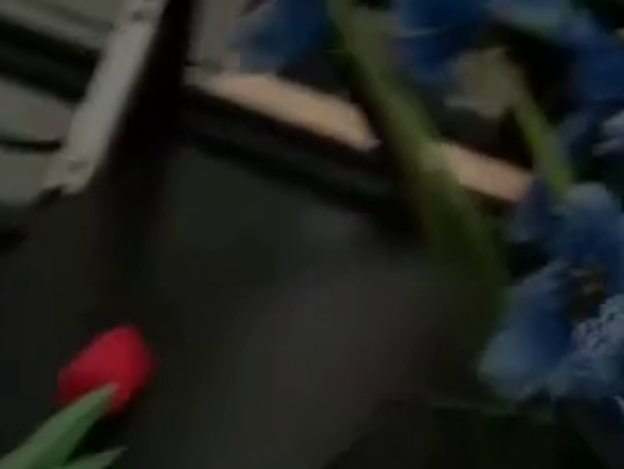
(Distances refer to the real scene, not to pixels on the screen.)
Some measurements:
[request] Distance, the point at (248,255) to the point at (401,330)? Roughly is fine. Reply in plain English.
[reply] ~11 cm
[request] What is the distance between the camera and the point at (122,220)? Roughly is fine. Reply in plain English.
[reply] Roughly 50 cm from the viewpoint.
[request] does the camera sit more than 20 cm from the point at (414,298)
[reply] Yes.
